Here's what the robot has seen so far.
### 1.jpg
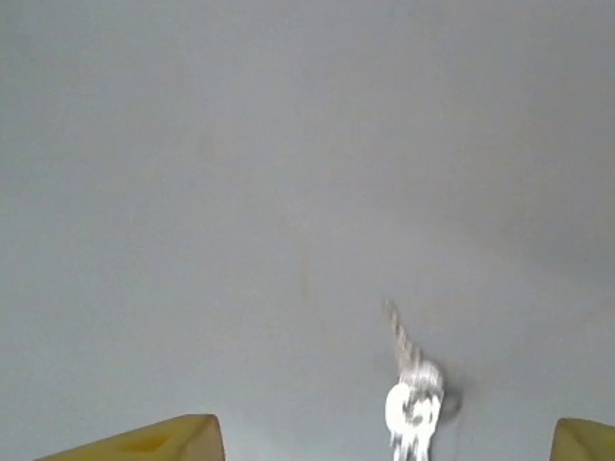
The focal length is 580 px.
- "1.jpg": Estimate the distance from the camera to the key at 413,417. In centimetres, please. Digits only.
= 20.1
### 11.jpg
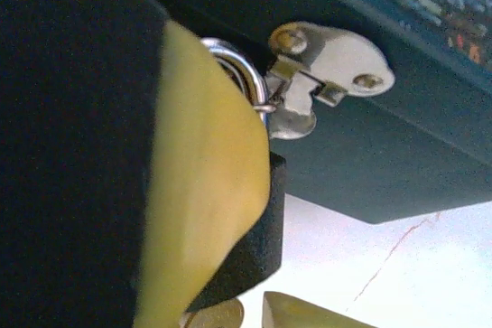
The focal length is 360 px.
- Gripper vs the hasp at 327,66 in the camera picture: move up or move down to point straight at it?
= up
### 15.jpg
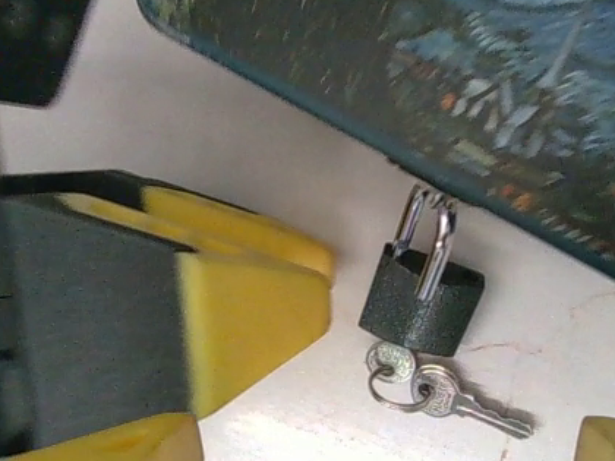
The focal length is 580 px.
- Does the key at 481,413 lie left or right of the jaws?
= right
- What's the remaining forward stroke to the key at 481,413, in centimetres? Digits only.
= 7.1
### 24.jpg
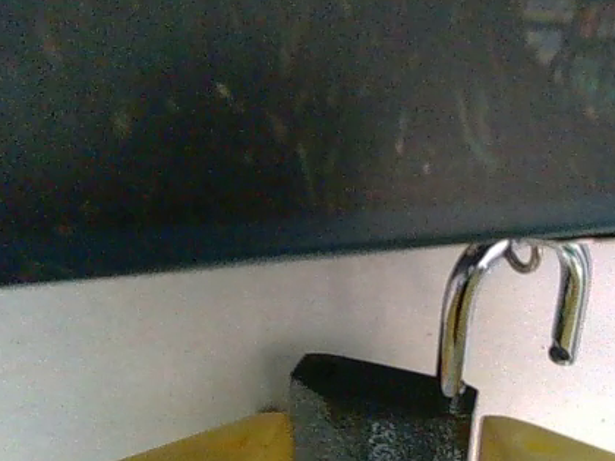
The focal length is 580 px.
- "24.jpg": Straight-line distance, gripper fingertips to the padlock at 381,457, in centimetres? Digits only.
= 0.3
